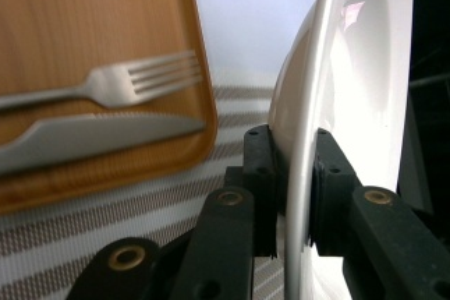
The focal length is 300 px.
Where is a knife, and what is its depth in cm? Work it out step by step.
Location: (67, 138)
Endpoints: (76, 116), (85, 156)
Span in pixels = sqrt((85 - 76)^2 + (156 - 116)^2) = 41 px
Physical span ≈ 2.1 cm
Depth = focal length * physical span / span in pixels = 300 * 2.1 / 41 = 15.4 cm
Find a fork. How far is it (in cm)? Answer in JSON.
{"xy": [124, 84], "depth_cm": 17.5}
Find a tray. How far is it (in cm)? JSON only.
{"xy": [60, 20], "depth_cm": 15.8}
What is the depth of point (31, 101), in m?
0.14
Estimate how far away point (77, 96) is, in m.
0.16
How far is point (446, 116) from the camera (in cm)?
157.5
